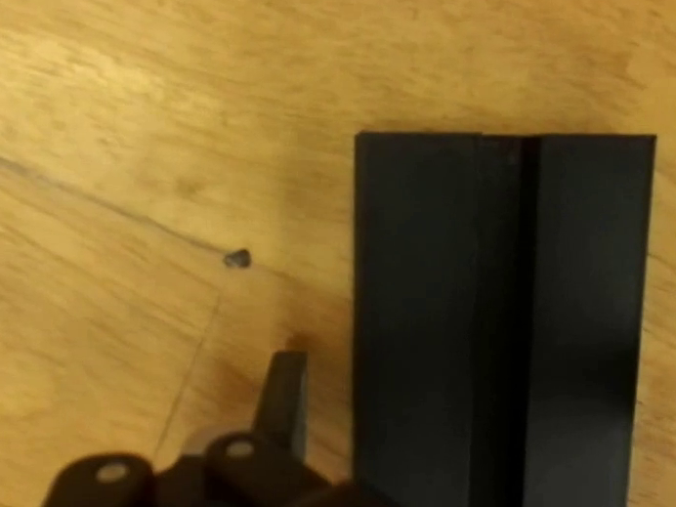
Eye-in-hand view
Estimate the camera's range to point (324,274). (in cm) Round it. Leave out the unit.
Answer: 17
Give the depth of point (655,296) relative to the camera. (in cm) Round it. Leave out the unit.
Answer: 18
Tell me the distance from the viewpoint to point (95,160). (in cm) Round it. Leave out the unit.
Answer: 16
what is distance of point (523,178) to the camera
(in cm) Round it. Leave out the unit.
Answer: 16
